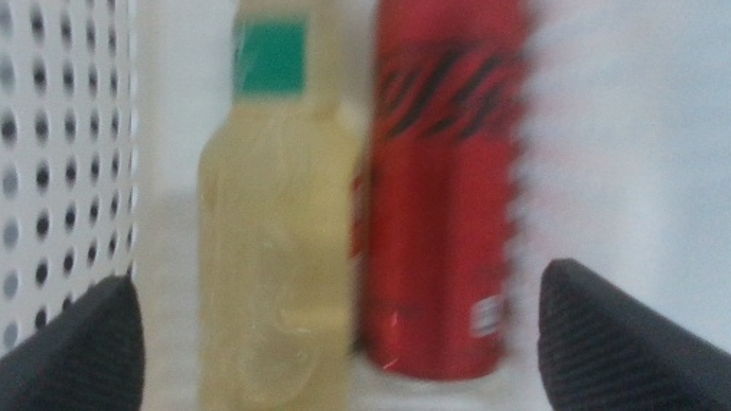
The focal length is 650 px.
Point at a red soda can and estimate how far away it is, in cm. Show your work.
Pixel: (441, 182)
Edge pixels: (371, 169), (515, 180)
Size in pixels = sqrt((515 - 371)**2 + (180 - 169)**2) = 144 px
Real size ~ 5.0 cm
Depth = focal length * real size / size in pixels = 650 * 5.0 / 144 = 22.6 cm
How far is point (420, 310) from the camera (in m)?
0.227
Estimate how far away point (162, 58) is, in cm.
27.8
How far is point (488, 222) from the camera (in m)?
0.224
